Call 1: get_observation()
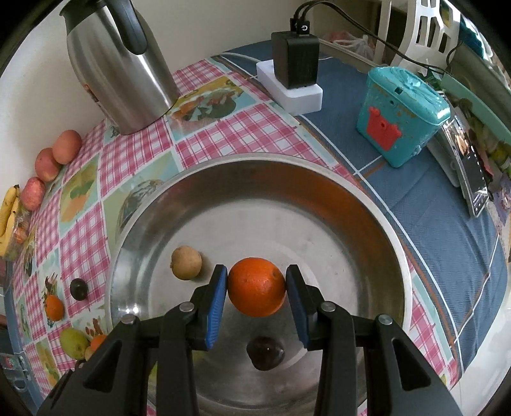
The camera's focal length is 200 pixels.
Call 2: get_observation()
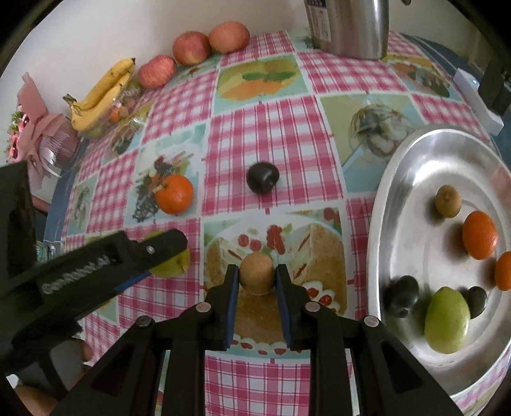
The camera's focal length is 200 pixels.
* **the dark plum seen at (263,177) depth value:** 145 millimetres
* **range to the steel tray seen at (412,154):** 105 millimetres
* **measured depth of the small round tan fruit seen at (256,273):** 111 millimetres
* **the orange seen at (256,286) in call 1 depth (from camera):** 108 millimetres
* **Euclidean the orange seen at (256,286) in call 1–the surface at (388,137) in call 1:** 181 millimetres
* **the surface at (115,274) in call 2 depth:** 64 millimetres
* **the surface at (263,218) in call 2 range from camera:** 156 millimetres
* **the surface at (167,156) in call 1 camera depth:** 205 millimetres
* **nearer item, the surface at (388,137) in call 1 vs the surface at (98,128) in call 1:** The surface at (388,137) in call 1
